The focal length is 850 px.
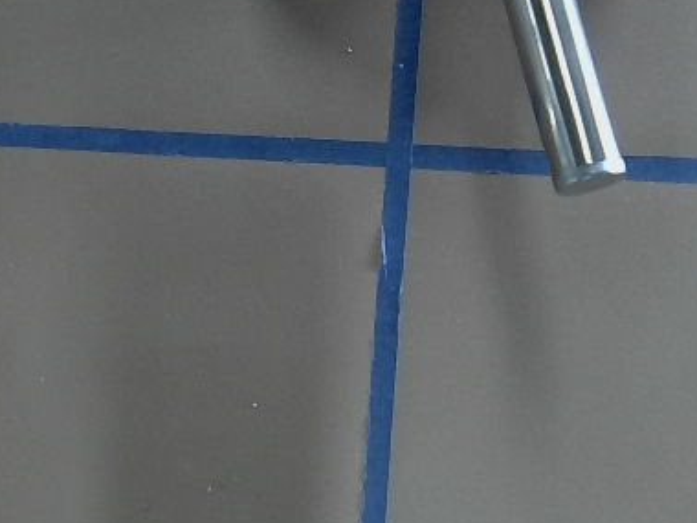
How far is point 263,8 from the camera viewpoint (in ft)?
1.128

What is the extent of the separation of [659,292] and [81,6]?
26.0cm

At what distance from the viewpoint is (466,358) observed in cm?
33.5

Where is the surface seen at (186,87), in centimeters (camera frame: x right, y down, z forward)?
(-6.6, -7.1, 34.6)

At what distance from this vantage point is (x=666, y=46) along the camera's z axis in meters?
0.330

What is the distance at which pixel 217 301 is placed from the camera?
34.4 cm

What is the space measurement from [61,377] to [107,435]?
0.101 feet

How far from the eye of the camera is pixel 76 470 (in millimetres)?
348

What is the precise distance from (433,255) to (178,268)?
10.4 cm

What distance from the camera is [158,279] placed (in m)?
0.346

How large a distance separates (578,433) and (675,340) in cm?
5.2

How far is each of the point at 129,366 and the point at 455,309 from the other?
135 mm

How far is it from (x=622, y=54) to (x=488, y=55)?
5.1 cm

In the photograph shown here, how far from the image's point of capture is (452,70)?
1.105 ft

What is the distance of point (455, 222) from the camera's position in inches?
13.23

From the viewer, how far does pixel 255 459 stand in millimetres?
341

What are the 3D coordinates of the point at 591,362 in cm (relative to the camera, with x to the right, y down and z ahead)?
(9.4, 3.9, 33.0)

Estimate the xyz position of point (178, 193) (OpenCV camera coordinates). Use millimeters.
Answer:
(-69, -28, 346)

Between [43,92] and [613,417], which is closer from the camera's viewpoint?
[613,417]
